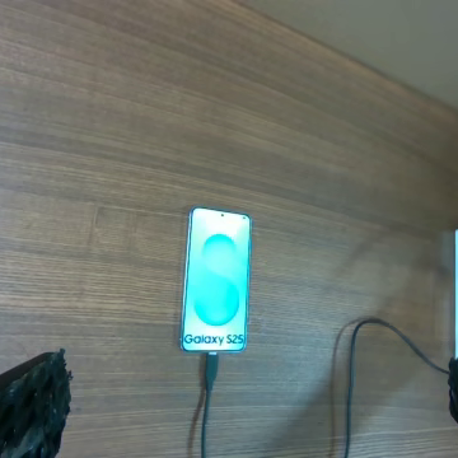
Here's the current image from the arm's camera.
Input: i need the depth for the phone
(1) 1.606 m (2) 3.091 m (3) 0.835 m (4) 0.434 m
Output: (4)
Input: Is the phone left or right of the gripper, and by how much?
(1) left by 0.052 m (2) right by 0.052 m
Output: (1)
